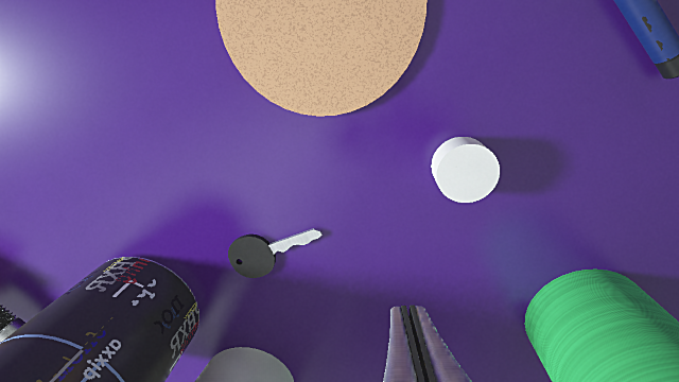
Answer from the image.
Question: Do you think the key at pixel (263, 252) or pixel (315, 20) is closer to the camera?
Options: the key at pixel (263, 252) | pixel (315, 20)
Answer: pixel (315, 20)

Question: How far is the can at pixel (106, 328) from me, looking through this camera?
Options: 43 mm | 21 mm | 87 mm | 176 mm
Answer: 176 mm

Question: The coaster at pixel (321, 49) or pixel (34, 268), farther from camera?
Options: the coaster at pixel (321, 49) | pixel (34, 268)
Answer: pixel (34, 268)

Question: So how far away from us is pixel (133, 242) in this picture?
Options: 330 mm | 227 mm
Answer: 227 mm

